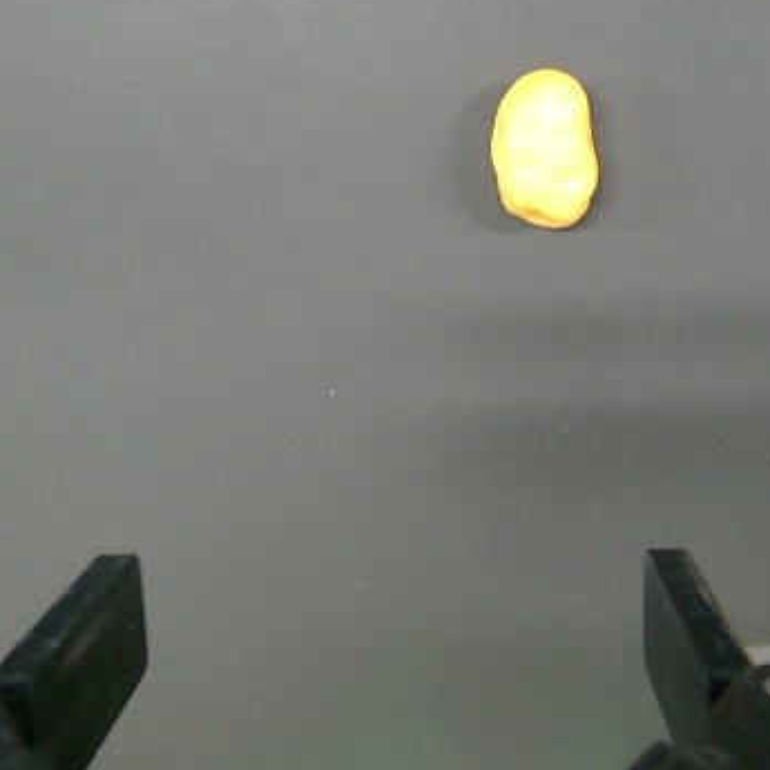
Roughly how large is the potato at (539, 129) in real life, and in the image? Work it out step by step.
Actual size ≈ 9.1 cm
Edges: (531, 73), (554, 227)
Size in the image = √((554 − 531)² + (227 − 73)²) = 156 px
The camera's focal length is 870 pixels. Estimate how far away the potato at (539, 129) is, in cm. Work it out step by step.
Depth = focal length × actual size / size in the image = 870 × 9.1 / 156 = 50.8 cm
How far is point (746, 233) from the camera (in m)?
0.56
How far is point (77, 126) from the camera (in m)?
0.55
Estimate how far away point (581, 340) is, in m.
0.57
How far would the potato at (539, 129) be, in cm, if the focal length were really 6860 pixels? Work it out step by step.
Depth = focal length × actual size / size in the image = 6860 × 9.1 / 156 = 400.2 cm
